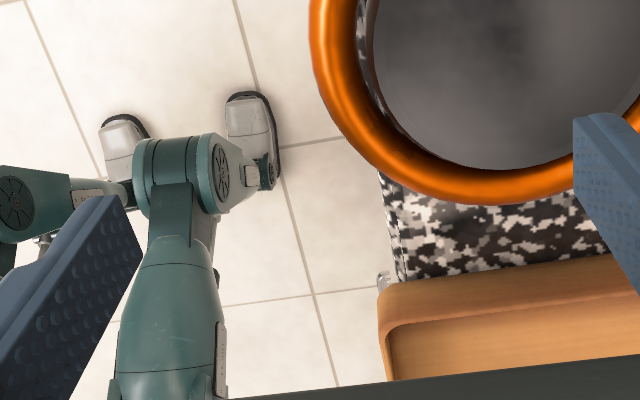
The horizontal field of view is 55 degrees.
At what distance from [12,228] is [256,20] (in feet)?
1.86

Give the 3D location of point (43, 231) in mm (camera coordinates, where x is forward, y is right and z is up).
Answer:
(845, -382, -43)

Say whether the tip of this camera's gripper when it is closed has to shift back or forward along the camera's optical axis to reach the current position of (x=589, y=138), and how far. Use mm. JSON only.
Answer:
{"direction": "back", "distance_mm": 23}

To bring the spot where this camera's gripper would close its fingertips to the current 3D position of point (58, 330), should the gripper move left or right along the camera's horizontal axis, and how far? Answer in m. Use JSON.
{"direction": "left", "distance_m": 0.057}

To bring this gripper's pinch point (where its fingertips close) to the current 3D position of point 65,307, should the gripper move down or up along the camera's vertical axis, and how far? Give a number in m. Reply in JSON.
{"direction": "down", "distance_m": 0.024}

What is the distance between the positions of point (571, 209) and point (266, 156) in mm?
930

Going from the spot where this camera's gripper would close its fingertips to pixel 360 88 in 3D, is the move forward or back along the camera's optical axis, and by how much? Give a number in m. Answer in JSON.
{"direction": "forward", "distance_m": 0.050}

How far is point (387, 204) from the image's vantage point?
25.5 cm

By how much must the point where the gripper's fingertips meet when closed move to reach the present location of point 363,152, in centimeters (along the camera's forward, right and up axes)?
(6.0, 1.0, 1.5)

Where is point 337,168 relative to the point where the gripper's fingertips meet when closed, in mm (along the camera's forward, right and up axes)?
(1109, 31, 63)

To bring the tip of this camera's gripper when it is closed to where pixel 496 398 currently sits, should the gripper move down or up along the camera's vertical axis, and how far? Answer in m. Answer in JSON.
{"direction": "down", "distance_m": 0.022}

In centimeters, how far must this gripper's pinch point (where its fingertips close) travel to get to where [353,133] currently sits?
5.9

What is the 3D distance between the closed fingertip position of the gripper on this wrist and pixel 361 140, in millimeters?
60

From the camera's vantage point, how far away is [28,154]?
1279 mm

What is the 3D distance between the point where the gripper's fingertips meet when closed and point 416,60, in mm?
59

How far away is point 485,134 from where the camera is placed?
19.8 cm

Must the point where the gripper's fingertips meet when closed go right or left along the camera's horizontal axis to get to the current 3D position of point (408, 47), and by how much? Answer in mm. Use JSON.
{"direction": "right", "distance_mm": 22}

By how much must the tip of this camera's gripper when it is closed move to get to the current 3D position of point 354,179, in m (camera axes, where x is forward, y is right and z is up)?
(1.120, 0.067, 0.041)

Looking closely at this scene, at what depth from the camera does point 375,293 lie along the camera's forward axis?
141.8cm

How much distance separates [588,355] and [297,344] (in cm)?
127.2
